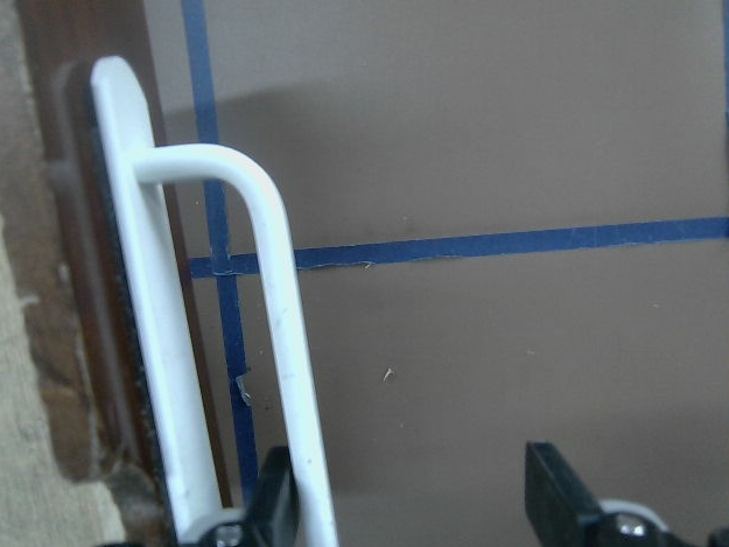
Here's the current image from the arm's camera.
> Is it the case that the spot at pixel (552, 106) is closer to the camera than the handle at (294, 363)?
no
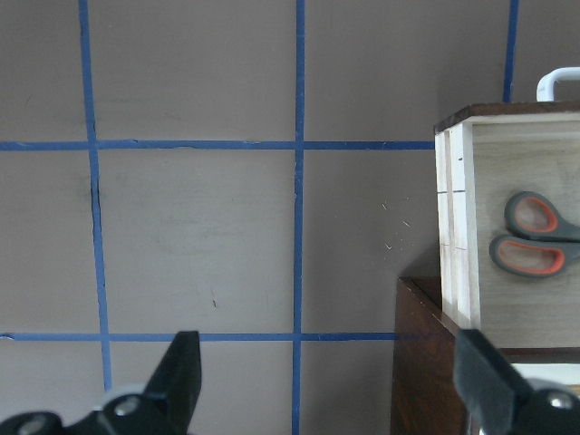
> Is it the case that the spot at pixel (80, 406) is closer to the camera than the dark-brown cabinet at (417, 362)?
no
